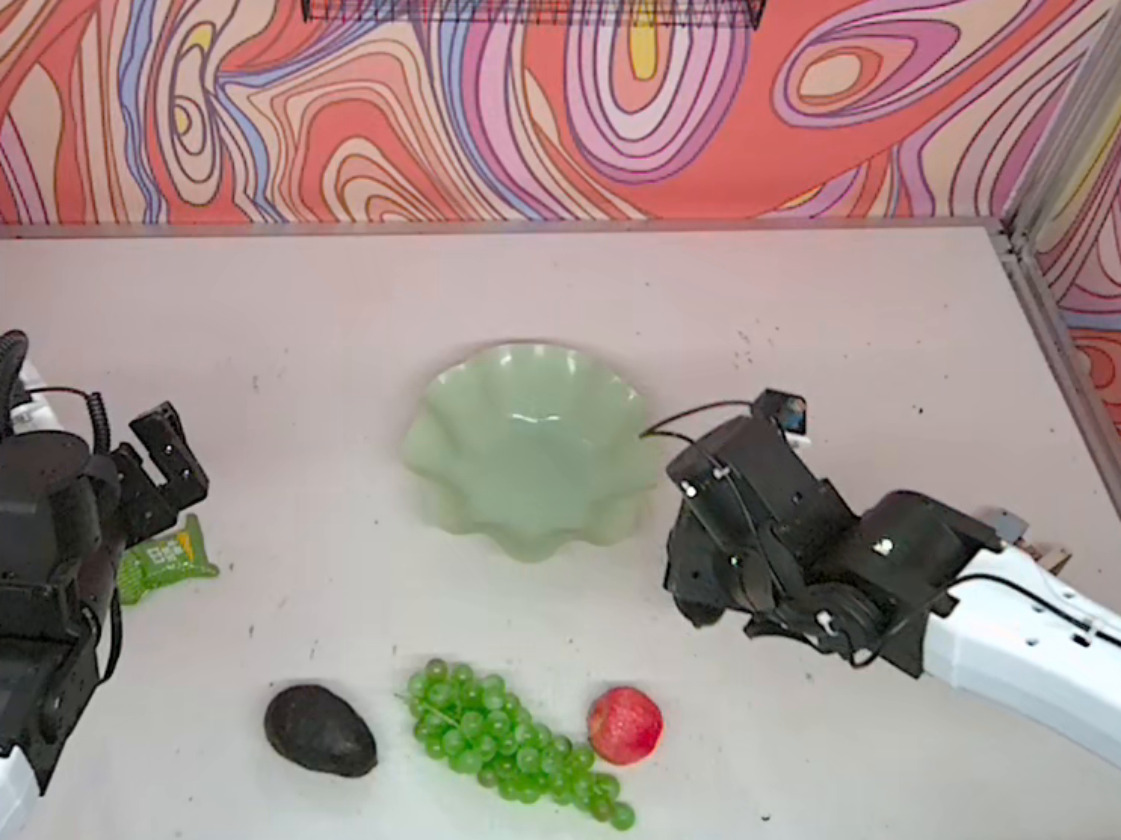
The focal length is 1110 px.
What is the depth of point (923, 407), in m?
1.094
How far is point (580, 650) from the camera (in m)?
0.927
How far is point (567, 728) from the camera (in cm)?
88.6
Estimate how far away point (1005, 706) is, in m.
0.531
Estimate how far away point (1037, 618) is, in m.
0.517
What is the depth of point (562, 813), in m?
0.839
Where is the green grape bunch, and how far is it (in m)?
(469, 718), 0.827 m
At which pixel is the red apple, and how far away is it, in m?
(624, 722), 0.834 m
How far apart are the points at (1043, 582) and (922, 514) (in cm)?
6.4
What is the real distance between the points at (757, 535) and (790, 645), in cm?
35.5
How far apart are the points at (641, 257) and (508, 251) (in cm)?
15.2
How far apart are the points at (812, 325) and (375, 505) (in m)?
0.499
